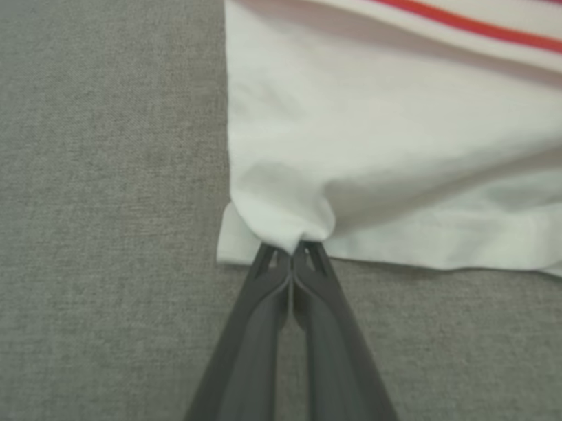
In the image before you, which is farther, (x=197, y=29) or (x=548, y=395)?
(x=197, y=29)

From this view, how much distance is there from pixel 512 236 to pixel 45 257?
0.152 metres

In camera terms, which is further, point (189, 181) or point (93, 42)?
point (93, 42)

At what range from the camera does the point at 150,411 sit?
93mm

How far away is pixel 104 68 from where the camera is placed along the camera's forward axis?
154mm

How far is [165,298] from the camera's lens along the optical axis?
104mm

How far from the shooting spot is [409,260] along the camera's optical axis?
103 mm

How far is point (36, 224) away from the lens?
0.118 metres

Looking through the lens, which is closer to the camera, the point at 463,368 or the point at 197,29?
the point at 463,368

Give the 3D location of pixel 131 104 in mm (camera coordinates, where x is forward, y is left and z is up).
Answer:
(140, 63, 45)

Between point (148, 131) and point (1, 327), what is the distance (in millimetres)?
84

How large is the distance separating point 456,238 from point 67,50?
19.5cm

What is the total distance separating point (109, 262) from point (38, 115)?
0.082 m

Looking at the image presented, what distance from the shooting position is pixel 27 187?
4.92 inches

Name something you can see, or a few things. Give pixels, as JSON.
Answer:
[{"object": "white cloth", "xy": [391, 159]}]

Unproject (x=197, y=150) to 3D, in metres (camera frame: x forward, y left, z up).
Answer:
(0.127, 0.032, 0.023)

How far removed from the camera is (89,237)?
0.114 metres

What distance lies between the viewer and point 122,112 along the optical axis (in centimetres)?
13.9
